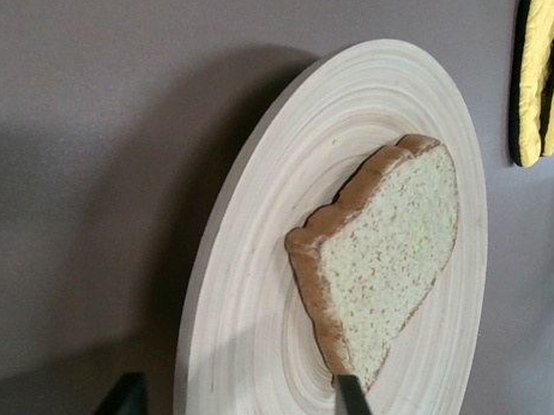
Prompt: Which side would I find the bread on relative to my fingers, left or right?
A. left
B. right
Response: B. right

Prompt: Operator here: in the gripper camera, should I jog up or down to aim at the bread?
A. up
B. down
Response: A. up

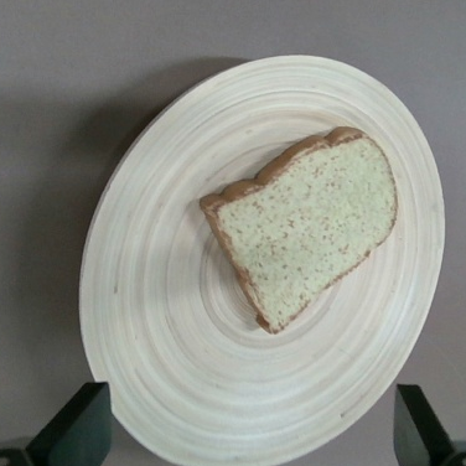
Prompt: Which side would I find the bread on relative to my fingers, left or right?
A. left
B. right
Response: B. right

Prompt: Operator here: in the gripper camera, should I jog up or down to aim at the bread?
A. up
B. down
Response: A. up

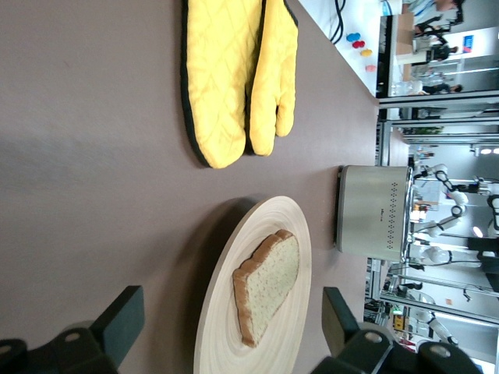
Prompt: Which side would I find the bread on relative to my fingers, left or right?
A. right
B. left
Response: A. right

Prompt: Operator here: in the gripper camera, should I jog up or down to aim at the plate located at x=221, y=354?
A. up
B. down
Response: B. down

